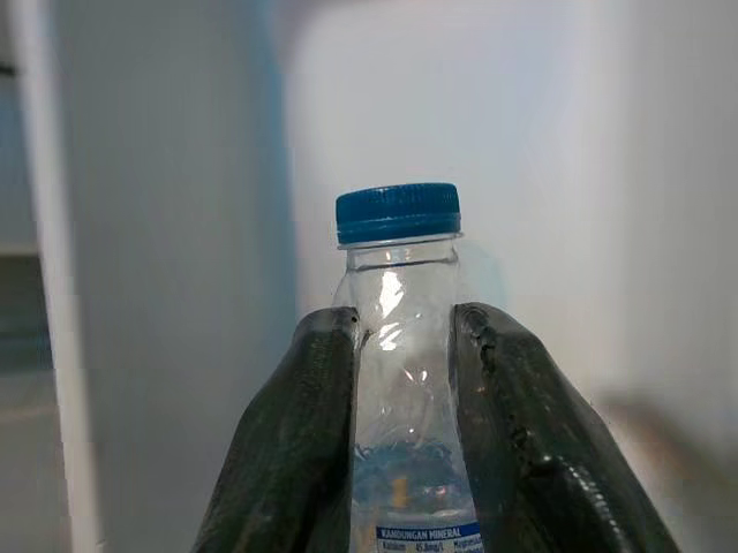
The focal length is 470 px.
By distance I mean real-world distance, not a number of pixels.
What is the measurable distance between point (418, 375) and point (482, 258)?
0.04 meters

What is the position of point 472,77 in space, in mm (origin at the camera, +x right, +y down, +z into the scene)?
(27, -51, 123)

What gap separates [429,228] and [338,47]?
0.241ft

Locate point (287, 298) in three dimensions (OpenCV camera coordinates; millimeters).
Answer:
(-27, 9, 152)

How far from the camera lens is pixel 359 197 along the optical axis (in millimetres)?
98

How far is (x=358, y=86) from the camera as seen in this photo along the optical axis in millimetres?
136

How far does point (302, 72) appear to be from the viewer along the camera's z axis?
0.471 ft

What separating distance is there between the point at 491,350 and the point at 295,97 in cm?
10.7

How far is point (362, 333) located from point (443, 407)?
2.3cm

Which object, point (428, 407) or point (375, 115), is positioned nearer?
point (428, 407)

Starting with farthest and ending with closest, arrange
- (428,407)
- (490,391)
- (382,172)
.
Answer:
1. (382,172)
2. (428,407)
3. (490,391)

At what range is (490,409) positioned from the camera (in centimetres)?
6.9

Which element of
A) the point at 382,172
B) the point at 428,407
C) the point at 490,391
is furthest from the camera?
the point at 382,172

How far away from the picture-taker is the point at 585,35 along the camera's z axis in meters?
0.11

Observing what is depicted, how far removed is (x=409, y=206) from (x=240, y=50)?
0.305ft

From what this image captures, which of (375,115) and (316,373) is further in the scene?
(375,115)

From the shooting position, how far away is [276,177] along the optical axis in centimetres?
15.1

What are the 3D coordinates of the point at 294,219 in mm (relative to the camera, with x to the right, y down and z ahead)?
(-24, -16, 149)

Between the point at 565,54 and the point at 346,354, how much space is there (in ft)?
0.30

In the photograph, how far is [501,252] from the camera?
4.79 inches

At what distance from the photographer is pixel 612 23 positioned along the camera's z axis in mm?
107

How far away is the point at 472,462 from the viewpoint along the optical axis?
86 millimetres
